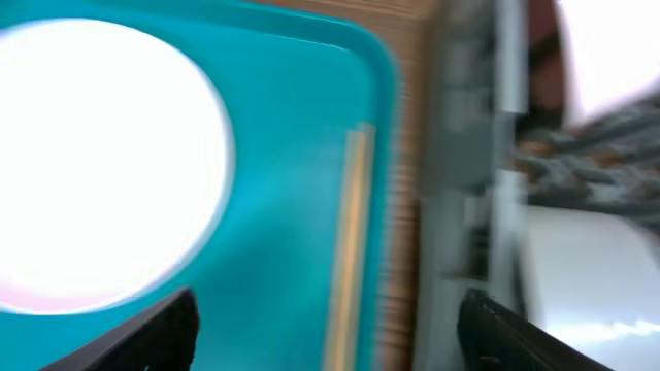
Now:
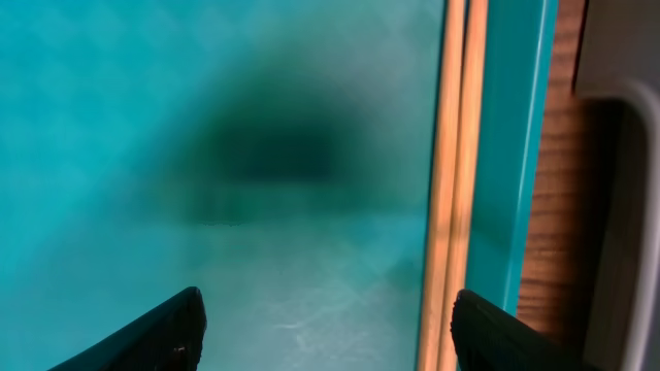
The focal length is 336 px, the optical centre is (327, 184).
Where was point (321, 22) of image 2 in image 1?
[295, 154]
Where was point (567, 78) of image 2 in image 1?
[406, 191]
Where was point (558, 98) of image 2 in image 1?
[402, 199]
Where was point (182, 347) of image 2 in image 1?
on the gripper
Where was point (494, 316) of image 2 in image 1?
on the gripper
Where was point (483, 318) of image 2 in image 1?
on the gripper
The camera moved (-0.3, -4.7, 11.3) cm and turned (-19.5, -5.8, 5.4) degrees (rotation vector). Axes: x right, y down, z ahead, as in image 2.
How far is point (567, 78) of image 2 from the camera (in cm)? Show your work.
In image 1: (406, 191)
Lens distortion: small
Corrected for the turn = (406, 191) rotated by (19.5, 5.8, -5.4) degrees = (444, 61)
Disparity in x = 444 - 567 = -123 px
Pixels from centre = 444 - 327 = 117 px
Depth = (focal length · move right - pixels from centre · move ahead) / disparity = (336 · (-0.3) - 117 · 11.3) / (-123) = (-100.8 - 1322.1) / (-123) = -1422.9 / (-123) = 11.6 cm
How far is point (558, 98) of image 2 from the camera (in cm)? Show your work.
In image 1: (402, 199)
Lens distortion: small
Corrected for the turn = (402, 199) rotated by (19.5, 5.8, -5.4) degrees = (439, 71)
Disparity in x = 439 - 558 = -119 px
Pixels from centre = 439 - 327 = 112 px
Depth = (focal length · move right - pixels from centre · move ahead) / disparity = (336 · (-0.3) - 112 · 11.3) / (-119) = (-100.8 - 1265.6) / (-119) = -1366.4 / (-119) = 11.5 cm
